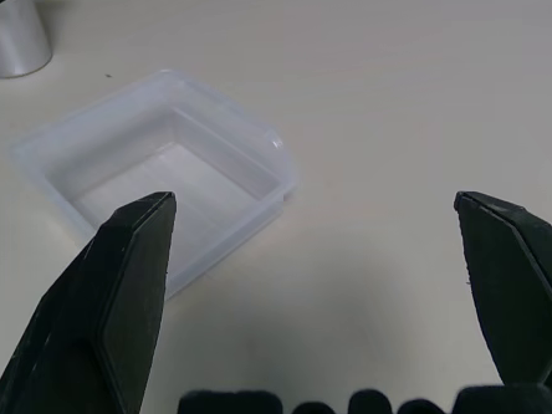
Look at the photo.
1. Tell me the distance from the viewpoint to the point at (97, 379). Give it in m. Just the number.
0.08
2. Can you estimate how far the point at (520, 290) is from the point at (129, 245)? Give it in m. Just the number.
0.08
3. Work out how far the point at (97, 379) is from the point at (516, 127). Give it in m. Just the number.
0.33
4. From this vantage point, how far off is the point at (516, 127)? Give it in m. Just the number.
0.33
